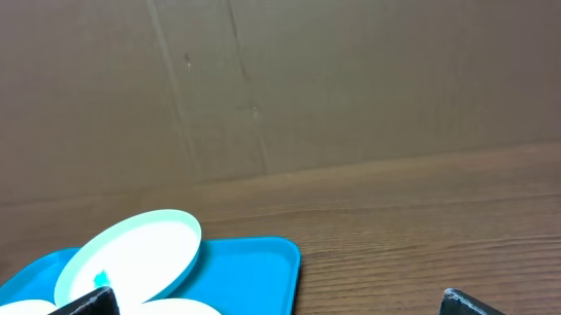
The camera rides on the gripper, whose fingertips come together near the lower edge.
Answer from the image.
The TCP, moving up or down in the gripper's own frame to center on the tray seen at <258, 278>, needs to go 18 cm down.
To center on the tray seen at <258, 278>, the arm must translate left.
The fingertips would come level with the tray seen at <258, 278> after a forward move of 23 cm.
